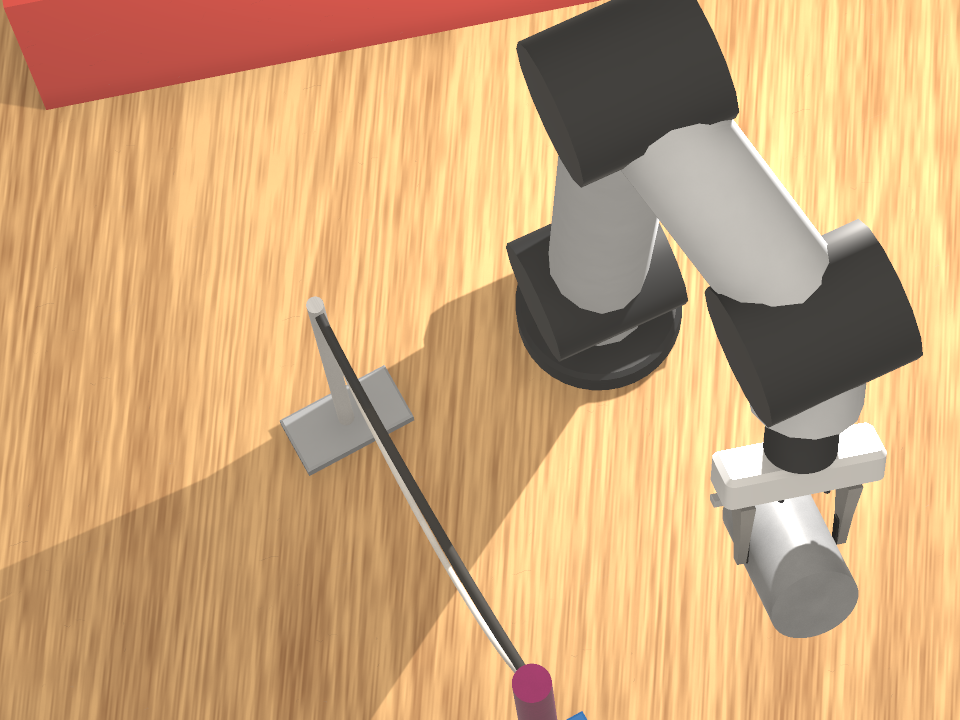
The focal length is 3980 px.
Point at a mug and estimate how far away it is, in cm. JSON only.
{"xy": [797, 568], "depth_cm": 277.0}
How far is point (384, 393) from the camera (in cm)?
324.2
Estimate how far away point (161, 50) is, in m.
3.278
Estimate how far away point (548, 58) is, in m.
2.555
